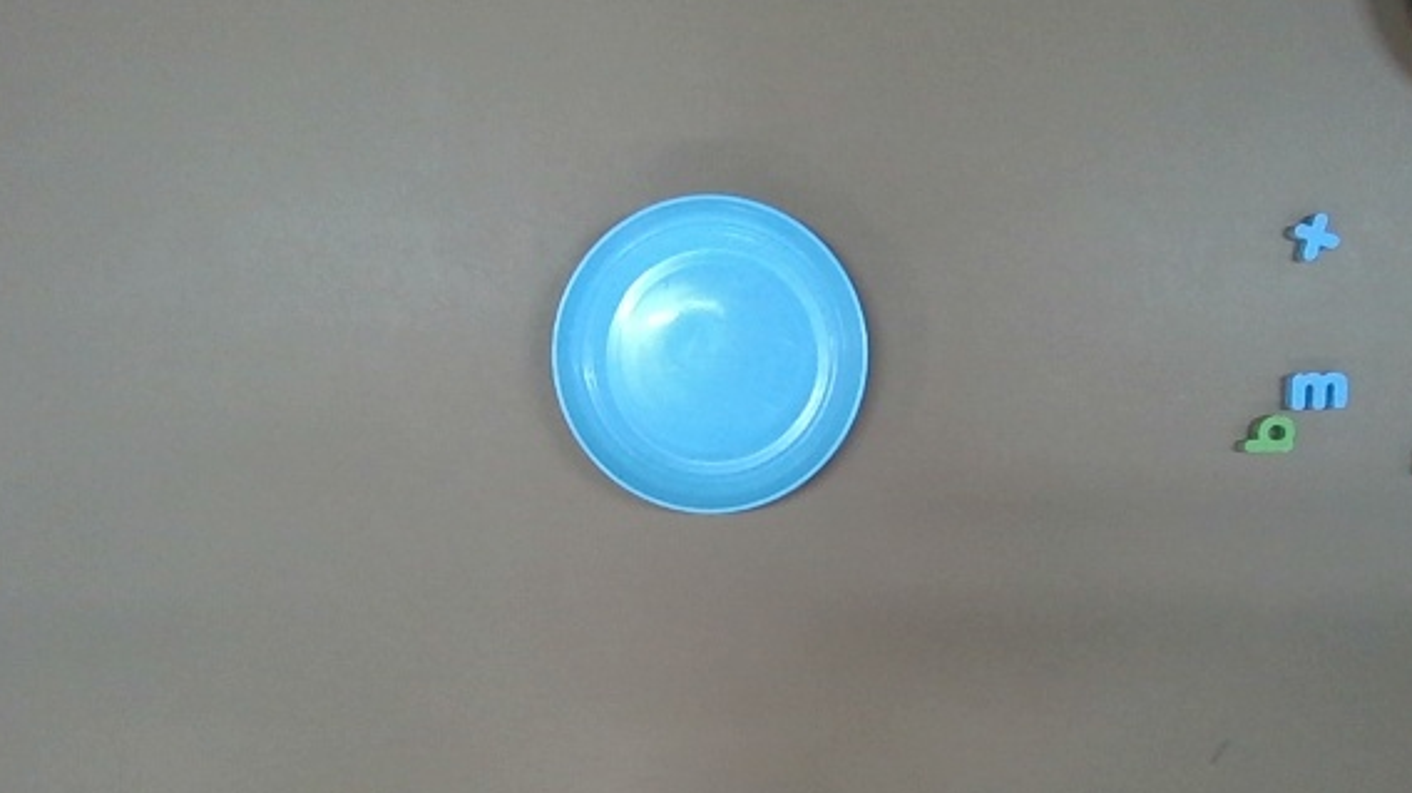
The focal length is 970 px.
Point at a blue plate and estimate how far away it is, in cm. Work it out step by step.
Position in the image: (709, 354)
Endpoints: (598, 241), (823, 466)
Apparent size = sqrt((823 - 598)^2 + (466 - 241)^2) = 318 px
True size: about 20.1 cm
Distance from the camera = focal length * true size / apparent size = 970 * 20.1 / 318 = 61.3 cm
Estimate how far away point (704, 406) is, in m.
0.634
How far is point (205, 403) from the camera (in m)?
0.639
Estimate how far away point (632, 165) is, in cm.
61.6
